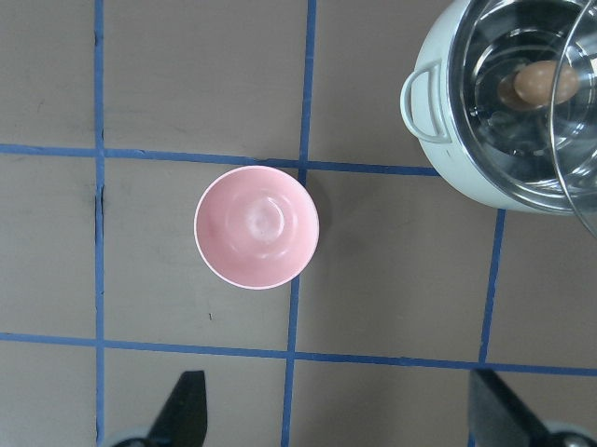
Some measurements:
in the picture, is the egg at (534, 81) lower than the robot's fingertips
no
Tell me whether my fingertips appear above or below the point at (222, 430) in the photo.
above
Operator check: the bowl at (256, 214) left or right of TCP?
left
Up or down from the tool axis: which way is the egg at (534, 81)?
up
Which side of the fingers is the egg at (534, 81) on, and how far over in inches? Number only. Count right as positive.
8.5
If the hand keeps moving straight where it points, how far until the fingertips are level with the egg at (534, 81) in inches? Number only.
11.0
